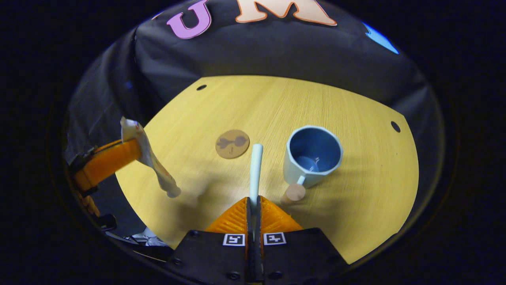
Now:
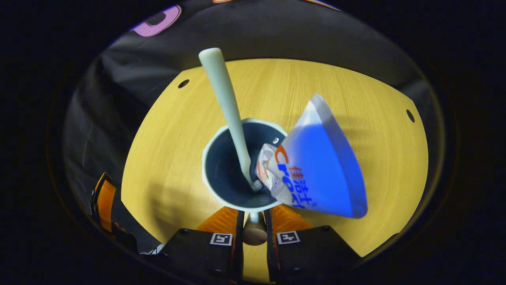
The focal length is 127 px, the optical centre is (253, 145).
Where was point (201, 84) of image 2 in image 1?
[215, 90]
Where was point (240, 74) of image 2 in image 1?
[247, 87]
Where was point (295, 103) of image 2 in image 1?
[287, 109]
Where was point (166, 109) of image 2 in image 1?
[182, 105]
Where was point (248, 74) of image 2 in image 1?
[255, 87]
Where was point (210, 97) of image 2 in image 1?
[223, 100]
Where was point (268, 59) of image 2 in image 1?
[272, 77]
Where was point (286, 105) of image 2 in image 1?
[280, 110]
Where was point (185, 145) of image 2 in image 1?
[197, 132]
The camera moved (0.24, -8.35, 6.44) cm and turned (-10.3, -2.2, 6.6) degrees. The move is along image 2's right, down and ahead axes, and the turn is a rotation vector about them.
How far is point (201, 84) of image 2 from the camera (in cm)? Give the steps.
Same point in image 1: (215, 90)
Lens distortion: too large to triangulate
Estimated depth ≈ 34.4 cm
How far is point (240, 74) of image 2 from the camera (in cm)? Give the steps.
Same point in image 1: (247, 87)
Lens distortion: too large to triangulate
Estimated depth ≈ 31.8 cm
